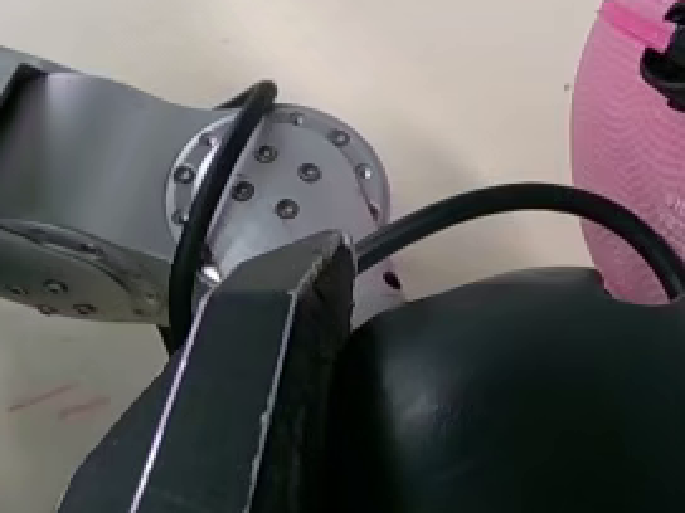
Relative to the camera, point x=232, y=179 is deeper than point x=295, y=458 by 17.5 centimeters.
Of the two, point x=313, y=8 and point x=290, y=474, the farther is point x=313, y=8.
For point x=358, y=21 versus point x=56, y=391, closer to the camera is point x=56, y=391.
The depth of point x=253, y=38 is 46.9 centimeters.
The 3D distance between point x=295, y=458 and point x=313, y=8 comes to 42.9 centimeters.
